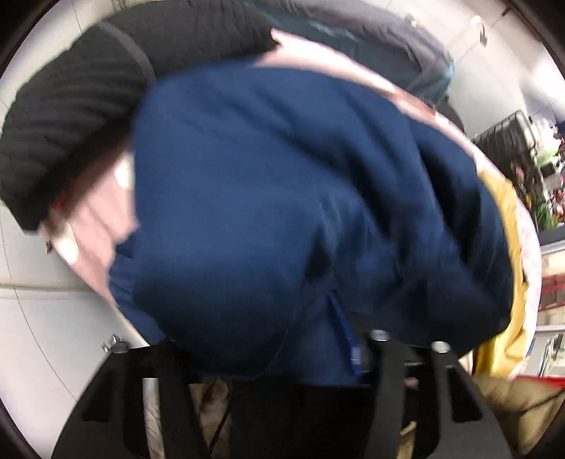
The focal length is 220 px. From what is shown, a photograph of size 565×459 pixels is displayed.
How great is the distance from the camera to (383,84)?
0.433 meters

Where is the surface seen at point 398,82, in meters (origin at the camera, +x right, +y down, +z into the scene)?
(0.539, -0.712, 0.706)

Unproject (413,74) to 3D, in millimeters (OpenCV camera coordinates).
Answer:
(575, -709, 616)

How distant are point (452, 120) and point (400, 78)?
0.542 meters

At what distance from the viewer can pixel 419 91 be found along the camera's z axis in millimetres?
711

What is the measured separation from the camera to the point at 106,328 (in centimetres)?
57.9

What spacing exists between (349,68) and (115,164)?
552 mm

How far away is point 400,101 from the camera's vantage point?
0.440m

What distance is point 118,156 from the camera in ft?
0.838

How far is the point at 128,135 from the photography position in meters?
0.265

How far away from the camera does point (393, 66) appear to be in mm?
645

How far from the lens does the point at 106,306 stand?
0.704 meters
